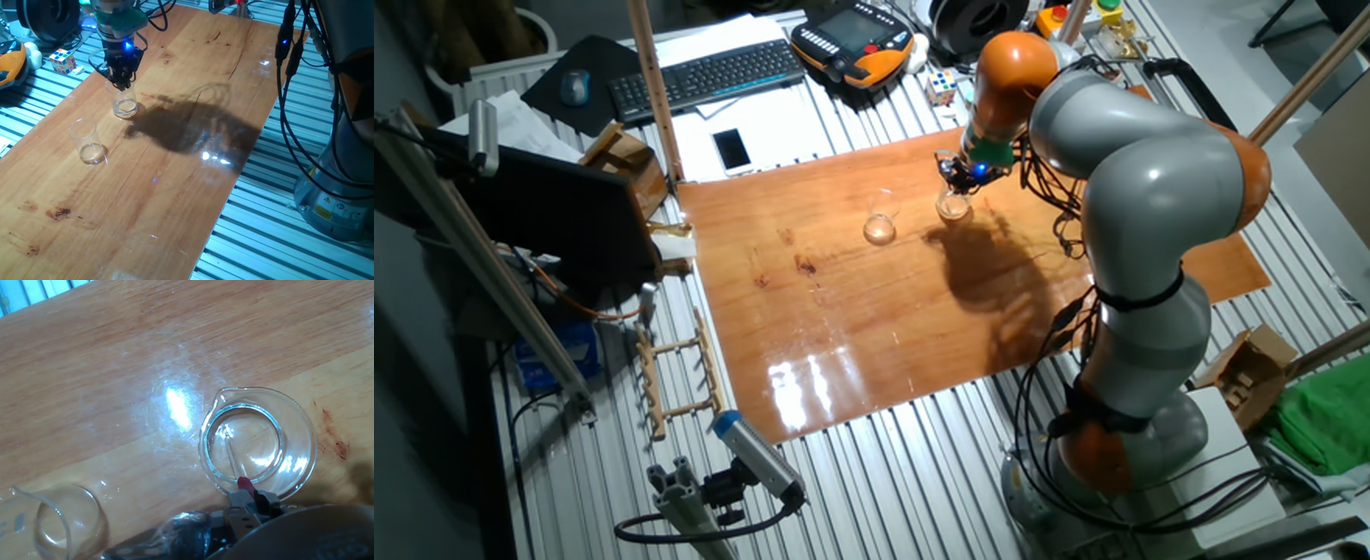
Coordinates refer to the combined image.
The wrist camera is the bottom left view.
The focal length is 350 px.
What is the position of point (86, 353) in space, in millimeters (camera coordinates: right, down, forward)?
(-100, -66, 351)

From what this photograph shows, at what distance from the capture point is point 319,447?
13.24 inches

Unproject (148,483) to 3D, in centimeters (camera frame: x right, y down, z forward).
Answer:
(-3.7, 6.1, 34.0)

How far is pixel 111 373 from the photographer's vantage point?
349mm

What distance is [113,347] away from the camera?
35.1cm

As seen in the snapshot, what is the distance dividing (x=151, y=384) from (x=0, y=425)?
0.503 ft

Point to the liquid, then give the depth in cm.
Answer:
(263, 448), 33.4 cm

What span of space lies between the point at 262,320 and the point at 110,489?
223 millimetres

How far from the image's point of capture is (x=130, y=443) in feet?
1.125

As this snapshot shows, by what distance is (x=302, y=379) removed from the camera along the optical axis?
1.121 feet

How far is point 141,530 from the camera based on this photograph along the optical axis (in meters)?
0.336

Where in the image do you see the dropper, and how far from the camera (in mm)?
[236,461], 335 mm

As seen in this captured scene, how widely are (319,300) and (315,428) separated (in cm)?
12.6

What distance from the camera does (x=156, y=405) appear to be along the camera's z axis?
13.58 inches

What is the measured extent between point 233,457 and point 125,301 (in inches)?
7.41

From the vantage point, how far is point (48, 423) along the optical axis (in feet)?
1.140
